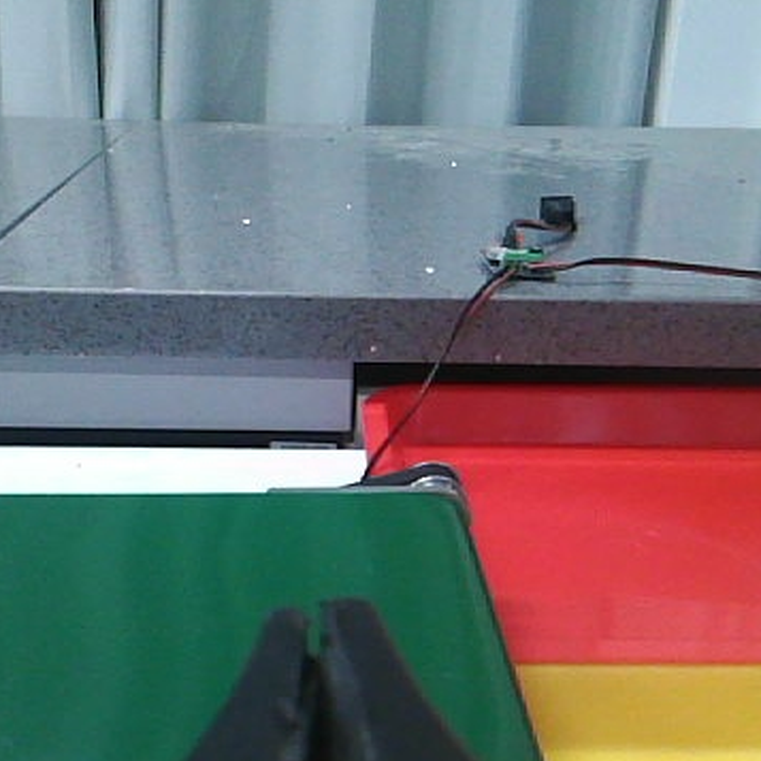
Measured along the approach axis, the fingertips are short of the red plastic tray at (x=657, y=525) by 369 mm.
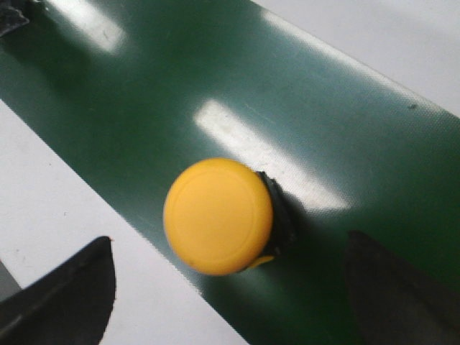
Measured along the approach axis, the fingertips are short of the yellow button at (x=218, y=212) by 6 mm.
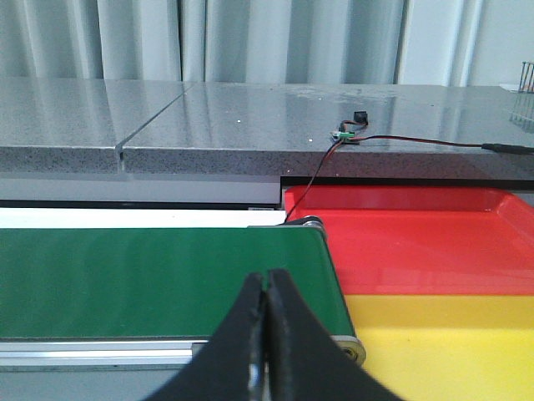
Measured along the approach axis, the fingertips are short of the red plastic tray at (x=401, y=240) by 371 mm.
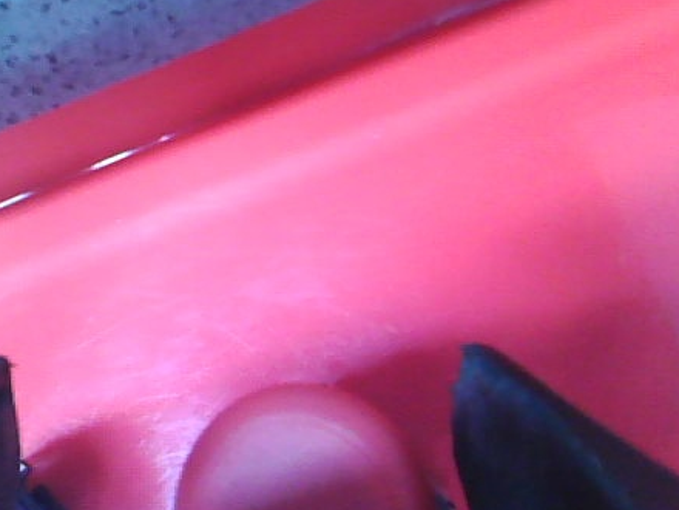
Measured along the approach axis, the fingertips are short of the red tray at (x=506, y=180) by 83 mm.
